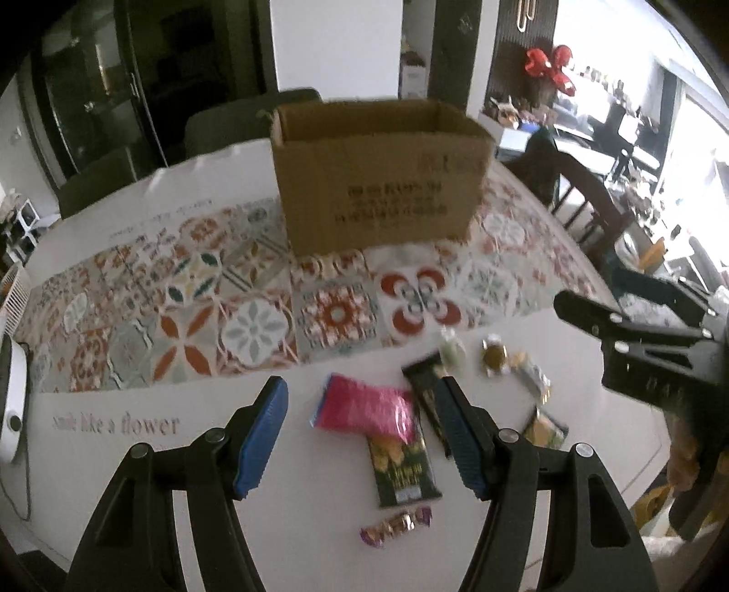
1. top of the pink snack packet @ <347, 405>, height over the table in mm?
29
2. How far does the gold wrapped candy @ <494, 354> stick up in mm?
15
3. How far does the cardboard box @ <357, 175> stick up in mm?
150
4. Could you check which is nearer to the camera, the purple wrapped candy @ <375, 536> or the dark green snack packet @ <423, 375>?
purple wrapped candy
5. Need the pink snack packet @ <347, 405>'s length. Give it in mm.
78
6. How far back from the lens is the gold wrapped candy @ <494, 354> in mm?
249
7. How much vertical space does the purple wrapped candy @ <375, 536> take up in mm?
15
